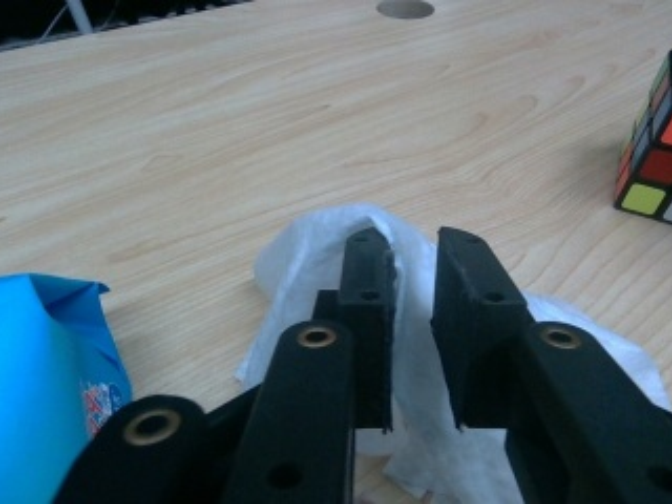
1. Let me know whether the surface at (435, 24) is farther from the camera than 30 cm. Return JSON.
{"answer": true}
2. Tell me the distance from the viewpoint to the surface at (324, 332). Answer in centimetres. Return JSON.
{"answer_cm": 7.0}
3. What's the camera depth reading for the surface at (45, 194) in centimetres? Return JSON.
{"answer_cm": 23.1}
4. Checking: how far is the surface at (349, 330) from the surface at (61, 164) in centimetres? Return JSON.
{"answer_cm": 23.6}
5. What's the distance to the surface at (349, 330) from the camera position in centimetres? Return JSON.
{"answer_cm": 6.9}
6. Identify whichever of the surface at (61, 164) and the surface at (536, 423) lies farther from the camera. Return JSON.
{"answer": "surface at (61, 164)"}
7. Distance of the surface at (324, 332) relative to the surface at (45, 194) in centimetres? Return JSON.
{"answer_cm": 21.7}
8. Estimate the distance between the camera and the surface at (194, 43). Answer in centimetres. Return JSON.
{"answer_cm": 34.7}
